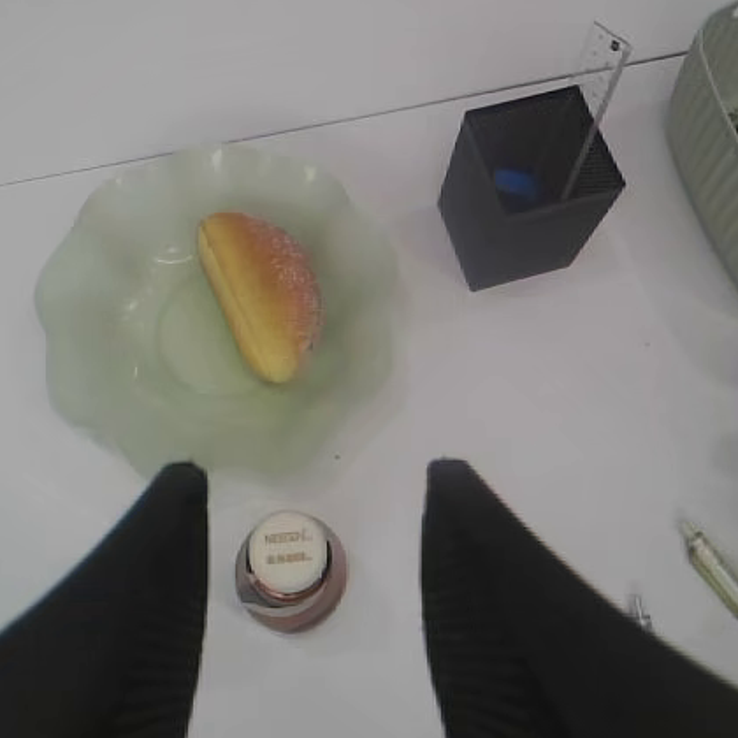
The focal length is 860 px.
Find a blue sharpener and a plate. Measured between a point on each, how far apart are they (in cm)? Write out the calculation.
Blue sharpener: pixel (519, 187), depth ≈ 55.2 cm
Plate: pixel (90, 327), depth ≈ 52.7 cm
Offset across the image ≈ 28.2 cm
Depth offset = 55.2 − 52.7 = 2.5 cm
Total distance = √(offset across the image² + depth offset²) = √(28.2² + 2.5²) = 28.3 cm
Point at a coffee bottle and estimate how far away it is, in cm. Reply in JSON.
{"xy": [290, 563], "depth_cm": 34.9}
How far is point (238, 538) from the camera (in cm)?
51.1
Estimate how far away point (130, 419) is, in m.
0.507
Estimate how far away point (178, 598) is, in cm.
9.8
